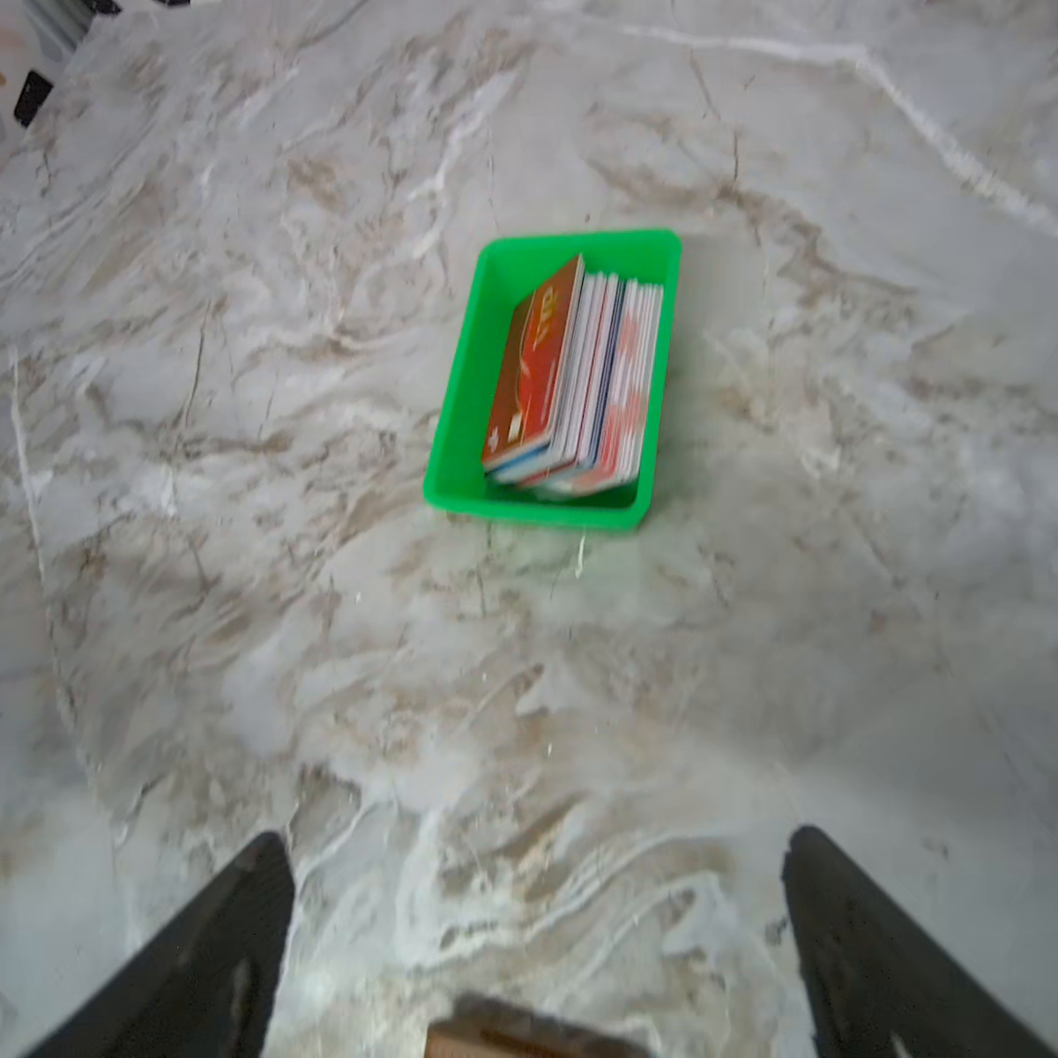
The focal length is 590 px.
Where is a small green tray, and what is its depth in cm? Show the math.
Location: (644, 255)
Endpoints: (454, 359), (664, 384)
Span in the image = sqrt((664 - 454)^2 + (384 - 359)^2) = 211 px
Physical span ≈ 9.5 cm
Depth = focal length * physical span / span in the image = 590 * 9.5 / 211 = 26.6 cm
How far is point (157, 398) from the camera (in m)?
0.38
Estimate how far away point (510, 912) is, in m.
0.22
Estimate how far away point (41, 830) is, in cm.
29.3
